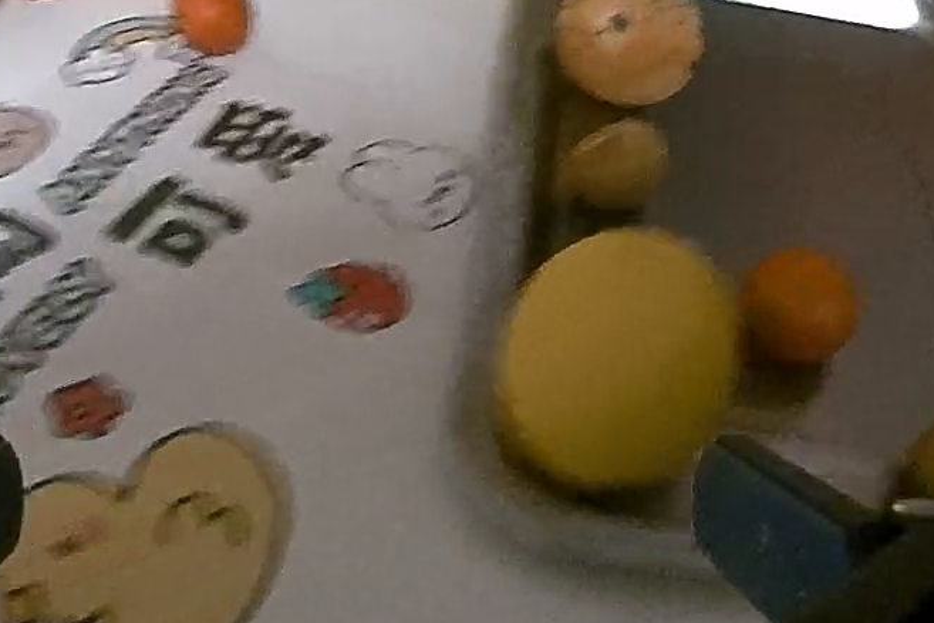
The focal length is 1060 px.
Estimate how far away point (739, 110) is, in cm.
37.1
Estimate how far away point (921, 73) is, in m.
0.394
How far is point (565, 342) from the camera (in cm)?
22.2
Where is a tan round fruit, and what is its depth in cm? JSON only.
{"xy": [629, 34], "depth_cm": 34.5}
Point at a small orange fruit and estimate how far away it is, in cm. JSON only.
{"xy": [212, 9], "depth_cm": 35.6}
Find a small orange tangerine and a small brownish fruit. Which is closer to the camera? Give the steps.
Small orange tangerine: at (799, 305), depth ≈ 26.5 cm
Small brownish fruit: at (614, 162), depth ≈ 31.1 cm
Compare the depths: 26.5 < 31.1
Closer to the camera: small orange tangerine
